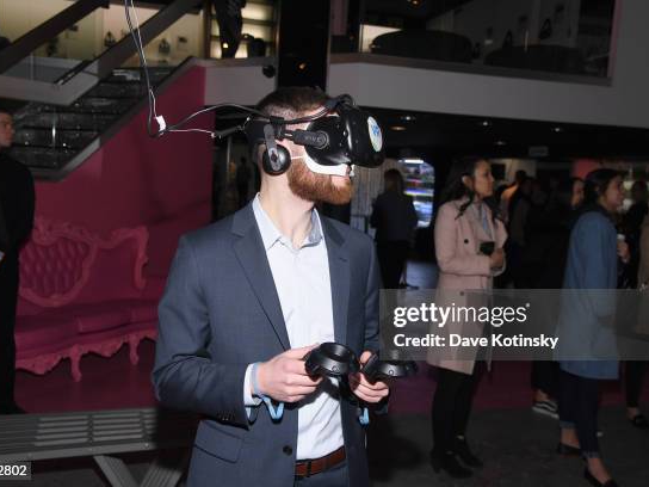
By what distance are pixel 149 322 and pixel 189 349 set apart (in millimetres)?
4239

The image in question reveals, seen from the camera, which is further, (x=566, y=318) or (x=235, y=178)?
(x=235, y=178)

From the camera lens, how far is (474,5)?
10.1 metres

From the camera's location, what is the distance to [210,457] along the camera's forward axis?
151 centimetres

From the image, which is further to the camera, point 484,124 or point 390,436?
point 484,124

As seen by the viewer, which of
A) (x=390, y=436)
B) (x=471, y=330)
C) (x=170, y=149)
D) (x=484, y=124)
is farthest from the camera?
(x=484, y=124)

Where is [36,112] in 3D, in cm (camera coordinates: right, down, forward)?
(-307, -139, 654)

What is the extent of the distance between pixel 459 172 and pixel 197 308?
2.44 meters

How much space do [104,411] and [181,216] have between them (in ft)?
16.7

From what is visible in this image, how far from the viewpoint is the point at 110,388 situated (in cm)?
467

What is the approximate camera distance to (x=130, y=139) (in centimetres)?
689

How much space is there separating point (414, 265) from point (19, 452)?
462 inches

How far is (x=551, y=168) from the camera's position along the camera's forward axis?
1468cm

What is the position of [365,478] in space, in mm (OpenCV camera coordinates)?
(110, 626, 1655)

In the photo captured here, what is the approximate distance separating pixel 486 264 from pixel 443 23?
615 cm

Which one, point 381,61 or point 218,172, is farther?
point 218,172

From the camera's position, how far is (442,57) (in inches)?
317

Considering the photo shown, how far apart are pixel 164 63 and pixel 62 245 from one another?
12.1ft

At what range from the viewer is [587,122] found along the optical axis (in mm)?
8564

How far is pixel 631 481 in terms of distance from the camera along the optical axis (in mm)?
3653

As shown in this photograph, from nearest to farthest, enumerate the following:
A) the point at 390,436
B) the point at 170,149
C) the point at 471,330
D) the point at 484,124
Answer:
the point at 471,330, the point at 390,436, the point at 170,149, the point at 484,124

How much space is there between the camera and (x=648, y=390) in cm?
545

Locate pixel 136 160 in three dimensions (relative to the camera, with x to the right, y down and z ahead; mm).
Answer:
(-2132, -940, 6987)
